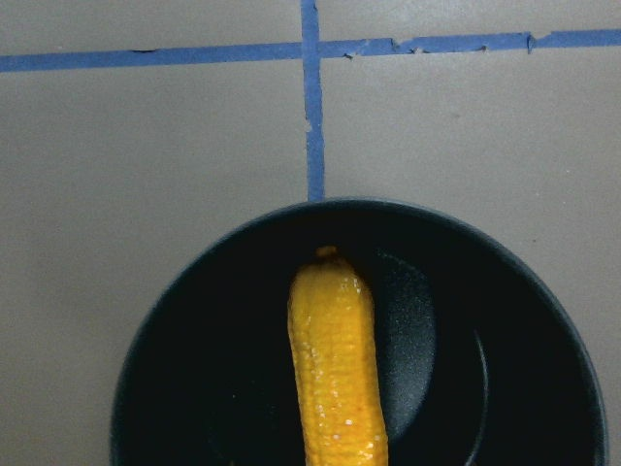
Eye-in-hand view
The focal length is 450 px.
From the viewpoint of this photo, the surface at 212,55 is 26 centimetres away.
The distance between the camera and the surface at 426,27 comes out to 26 centimetres.
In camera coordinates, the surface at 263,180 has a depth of 25 centimetres.
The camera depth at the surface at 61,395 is 24 centimetres.
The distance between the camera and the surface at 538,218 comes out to 25 centimetres.
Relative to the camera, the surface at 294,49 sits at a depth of 26 centimetres.
